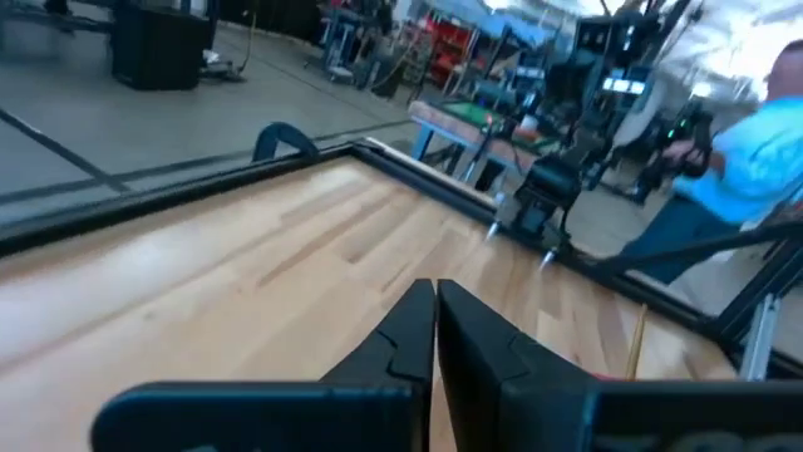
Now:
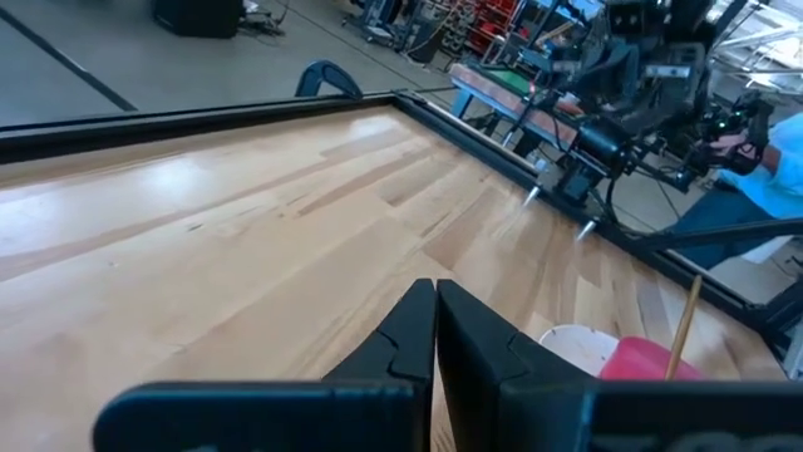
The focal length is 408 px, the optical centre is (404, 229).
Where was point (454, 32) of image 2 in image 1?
[414, 65]
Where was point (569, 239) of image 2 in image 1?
[529, 272]
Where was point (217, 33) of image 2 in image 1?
[178, 85]
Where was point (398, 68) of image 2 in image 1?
[361, 104]
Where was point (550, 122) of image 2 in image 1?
[509, 150]
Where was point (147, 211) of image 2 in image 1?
[101, 304]
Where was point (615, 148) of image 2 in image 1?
[563, 182]
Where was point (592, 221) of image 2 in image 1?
[551, 252]
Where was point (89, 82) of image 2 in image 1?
[46, 145]
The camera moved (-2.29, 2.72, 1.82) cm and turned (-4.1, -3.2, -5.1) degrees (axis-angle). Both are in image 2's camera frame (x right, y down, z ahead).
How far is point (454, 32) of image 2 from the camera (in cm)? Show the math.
In image 1: (414, 65)
Lens distortion: small
Without the rotation = (414, 65) rotated by (4.1, 3.2, 5.1) degrees = (454, 32)
Disparity in x = 454 - 454 = 0 px, too small to triangulate
Estimated depth ~ 467.3 cm
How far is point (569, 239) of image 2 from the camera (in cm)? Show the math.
In image 1: (529, 272)
Lens distortion: small
Without the rotation = (529, 272) rotated by (4.1, 3.2, 5.1) degrees = (550, 255)
Disparity in x = 550 - 569 = -19 px
Pixels from centre = 550 - 404 = 146 px
Depth = (focal length * move right - pixels from centre * move ahead) / disparity = (408 * (-2.29) - 146 * 1.82) / (-19) = (-934.32 - 265.72) / (-19) = -1200.04 / (-19) = 63.2 cm
